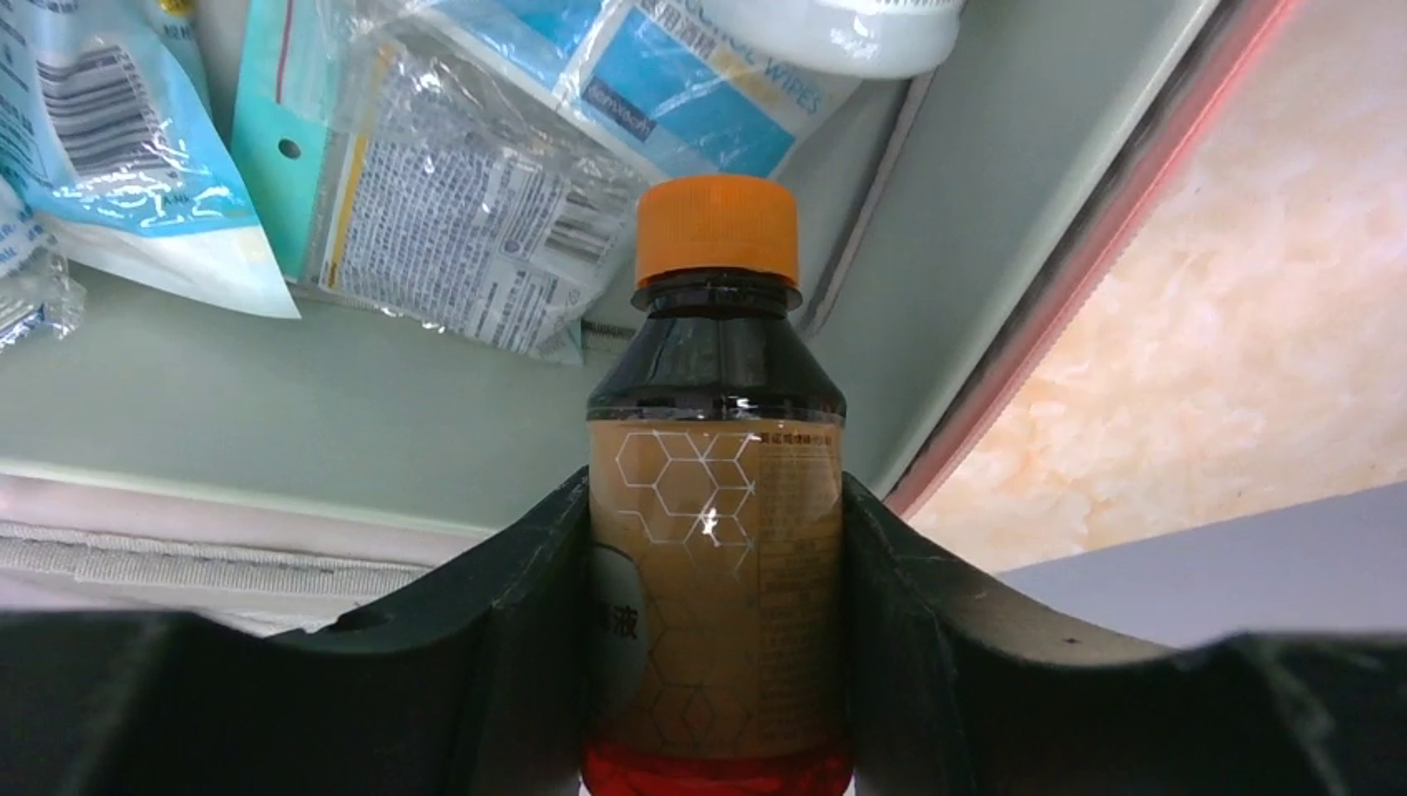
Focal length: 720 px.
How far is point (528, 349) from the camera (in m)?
0.205
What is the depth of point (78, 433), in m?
0.158
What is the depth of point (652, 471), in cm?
10.5
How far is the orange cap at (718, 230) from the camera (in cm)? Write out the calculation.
Actual span ≈ 2.6 cm
Endpoints: (637, 230), (797, 230)
Span in pixels = 797 - 637 = 160 px
Distance = focal length × actual span / span in pixels = 720 × 2.6 / 160 = 11.7 cm
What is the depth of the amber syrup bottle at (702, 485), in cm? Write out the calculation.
Actual span ≈ 3.9 cm
Endpoints: (591, 485), (840, 485)
Span in pixels = 840 - 591 = 249 px
Distance = focal length × actual span / span in pixels = 720 × 3.9 / 249 = 11.3 cm
